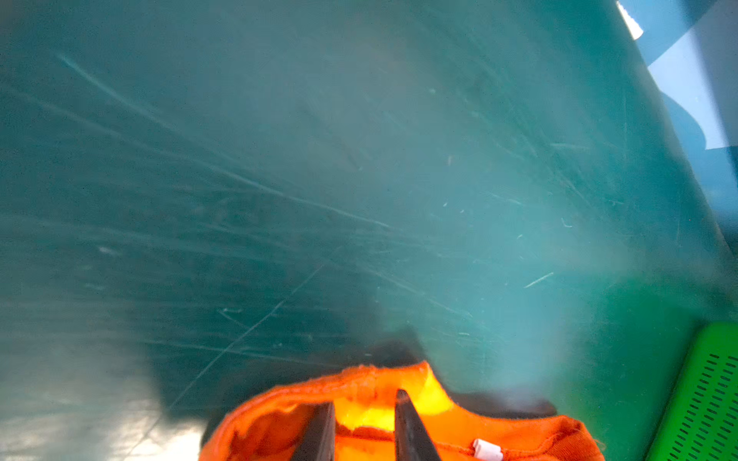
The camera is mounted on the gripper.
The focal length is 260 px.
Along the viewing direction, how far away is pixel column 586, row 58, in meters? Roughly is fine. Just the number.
0.13

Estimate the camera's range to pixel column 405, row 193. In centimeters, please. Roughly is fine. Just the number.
10

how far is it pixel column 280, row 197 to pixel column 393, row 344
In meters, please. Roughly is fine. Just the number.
0.07

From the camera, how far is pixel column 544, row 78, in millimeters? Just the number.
121

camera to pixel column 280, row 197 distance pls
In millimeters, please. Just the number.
81

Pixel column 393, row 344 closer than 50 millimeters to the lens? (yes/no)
No

